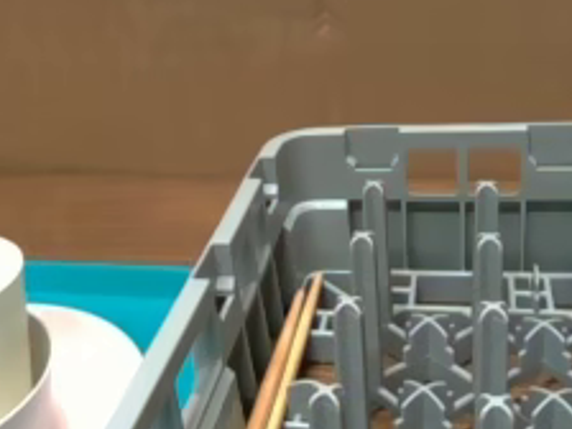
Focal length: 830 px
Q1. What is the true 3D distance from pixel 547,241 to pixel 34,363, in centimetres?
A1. About 27.0 cm, straight-line.

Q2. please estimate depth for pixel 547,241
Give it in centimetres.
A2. Roughly 44.7 cm.

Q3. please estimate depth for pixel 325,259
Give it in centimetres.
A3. Somewhere near 47.1 cm.

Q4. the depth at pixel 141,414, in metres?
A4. 0.250 m from the camera.

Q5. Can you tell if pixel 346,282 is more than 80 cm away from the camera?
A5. No.

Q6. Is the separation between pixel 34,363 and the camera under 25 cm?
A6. No.

